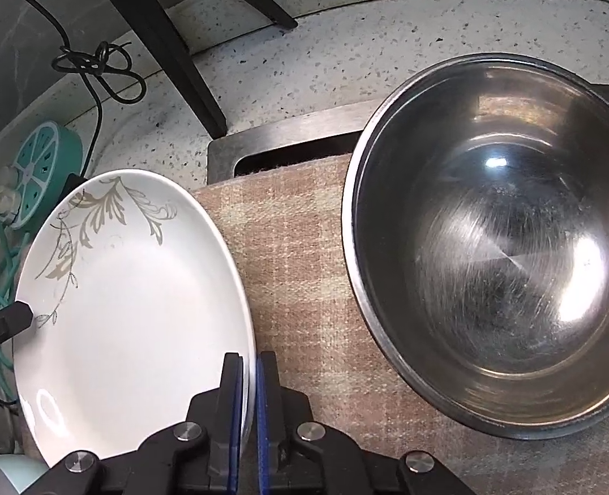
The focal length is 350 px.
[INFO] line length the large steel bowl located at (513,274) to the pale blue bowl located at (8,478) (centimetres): 27.3
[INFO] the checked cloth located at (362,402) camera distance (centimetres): 13.1
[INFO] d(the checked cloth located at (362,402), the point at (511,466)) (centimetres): 7.3
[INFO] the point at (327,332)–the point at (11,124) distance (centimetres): 40.9
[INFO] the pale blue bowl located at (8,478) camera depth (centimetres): 11.1
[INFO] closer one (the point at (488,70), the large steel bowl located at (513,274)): point at (488,70)
